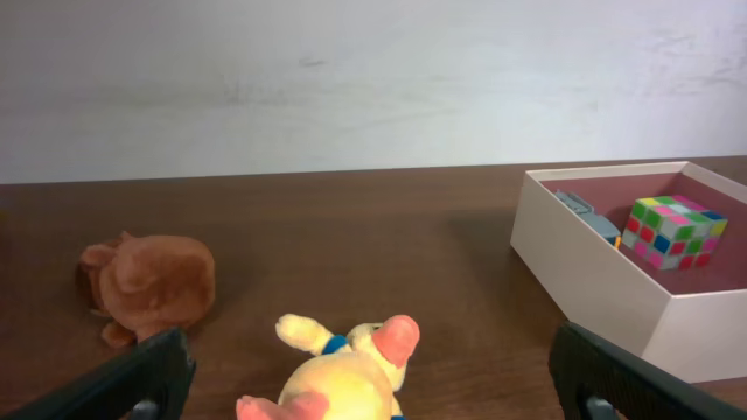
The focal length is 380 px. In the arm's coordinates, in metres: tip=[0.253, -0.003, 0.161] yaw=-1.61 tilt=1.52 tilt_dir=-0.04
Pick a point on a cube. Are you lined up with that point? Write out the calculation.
Cube: at (672, 232)
Spot straight below the gripper: below the picture
Gap right in the picture ~ 0.290 m
Gap up in the picture ~ 0.243 m
Picture right, in the arm's axes = (cos(yaw), sin(yaw)) = (cos(-1.61), sin(-1.61)) = (-0.039, -0.999)
Picture up, in the arm's axes = (-sin(yaw), cos(yaw)) = (0.999, -0.039)
Move = gap right * picture right + gap up * picture up = 0.290 * (-0.039, -0.999) + 0.243 * (0.999, -0.039) = (0.231, -0.299) m
Target = tip + move = (0.253, -0.003) + (0.231, -0.299) = (0.484, -0.302) m
Distance to move = sqrt(0.231**2 + (-0.299)**2) = 0.378 m
Lined up (within 0.02 m)? 0.378 >= 0.02, so no
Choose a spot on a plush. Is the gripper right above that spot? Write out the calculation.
Plush: at (341, 386)
Spot straight below the gripper: below the picture
Gap right in the picture ~ -0.018 m
Gap up in the picture ~ 0.065 m
Picture right, in the arm's axes = (cos(yaw), sin(yaw)) = (cos(-1.61), sin(-1.61)) = (-0.039, -0.999)
Picture up, in the arm's axes = (-sin(yaw), cos(yaw)) = (0.999, -0.039)
Move = gap right * picture right + gap up * picture up = -0.018 * (-0.039, -0.999) + 0.065 * (0.999, -0.039) = (0.066, 0.015) m
Target = tip + move = (0.253, -0.003) + (0.066, 0.015) = (0.319, 0.012) m
Distance to move = sqrt(0.066**2 + 0.015**2) = 0.068 m
Lined up (within 0.02 m)? 0.068 >= 0.02, so no
